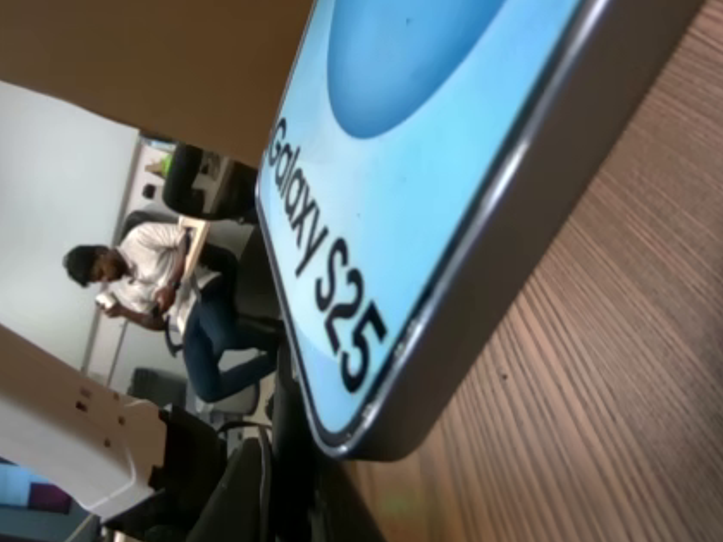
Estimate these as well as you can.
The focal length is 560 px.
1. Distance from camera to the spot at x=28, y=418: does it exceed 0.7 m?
no
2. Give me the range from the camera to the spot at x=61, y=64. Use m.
0.67
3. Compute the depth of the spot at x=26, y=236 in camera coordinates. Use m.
2.44
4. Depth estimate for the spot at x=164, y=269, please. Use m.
2.37
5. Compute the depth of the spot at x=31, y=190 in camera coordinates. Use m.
2.34
